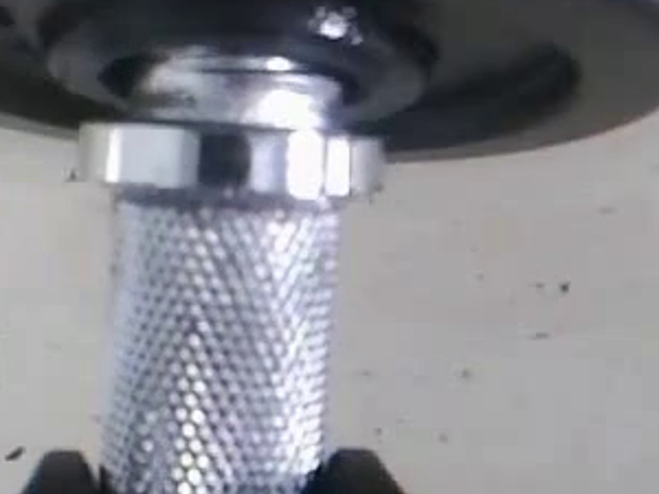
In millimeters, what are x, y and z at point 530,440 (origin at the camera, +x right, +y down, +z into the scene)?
(27, 26, 150)

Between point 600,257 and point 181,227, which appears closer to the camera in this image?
point 181,227

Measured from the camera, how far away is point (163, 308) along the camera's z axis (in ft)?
0.31

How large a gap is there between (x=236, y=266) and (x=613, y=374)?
0.234 ft

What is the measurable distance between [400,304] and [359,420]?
0.02 meters

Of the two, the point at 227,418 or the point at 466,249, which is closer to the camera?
the point at 227,418

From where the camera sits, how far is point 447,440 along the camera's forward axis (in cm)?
15.2

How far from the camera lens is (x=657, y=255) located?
5.68 inches

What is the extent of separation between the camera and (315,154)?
0.09 meters

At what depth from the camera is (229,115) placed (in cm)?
8.9

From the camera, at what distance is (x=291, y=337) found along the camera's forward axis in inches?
3.81

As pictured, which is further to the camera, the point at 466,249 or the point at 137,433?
the point at 466,249

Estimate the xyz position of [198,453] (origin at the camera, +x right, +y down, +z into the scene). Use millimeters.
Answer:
(-12, 18, 95)

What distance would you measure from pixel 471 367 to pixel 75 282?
59 millimetres

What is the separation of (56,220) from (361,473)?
0.227 ft

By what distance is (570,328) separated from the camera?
14.7cm

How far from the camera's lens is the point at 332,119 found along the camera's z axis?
3.74 inches

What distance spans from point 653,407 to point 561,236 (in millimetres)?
25

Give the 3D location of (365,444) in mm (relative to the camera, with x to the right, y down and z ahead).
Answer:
(5, 28, 154)

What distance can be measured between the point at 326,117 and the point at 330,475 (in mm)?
37

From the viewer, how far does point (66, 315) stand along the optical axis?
0.525 feet
